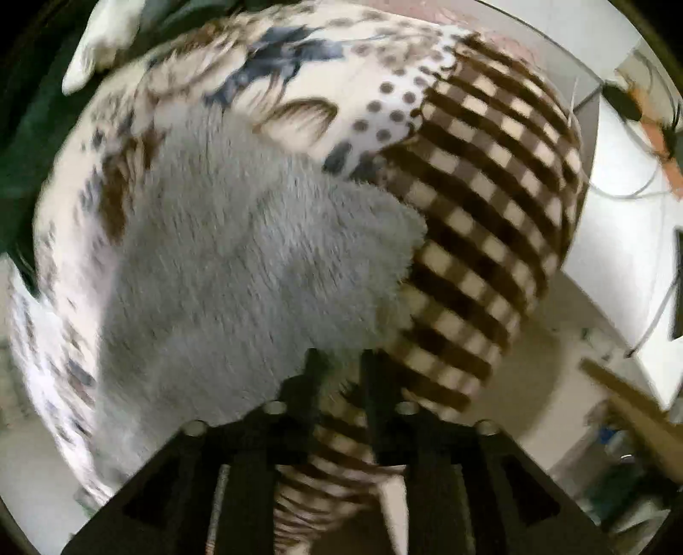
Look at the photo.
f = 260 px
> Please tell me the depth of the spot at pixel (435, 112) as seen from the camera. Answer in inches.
The camera sees the spot at pixel (435, 112) at a depth of 5.4 inches.
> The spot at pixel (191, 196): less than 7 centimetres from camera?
no
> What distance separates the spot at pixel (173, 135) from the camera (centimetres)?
From the lens, the spot at pixel (173, 135) is about 15.8 centimetres away.
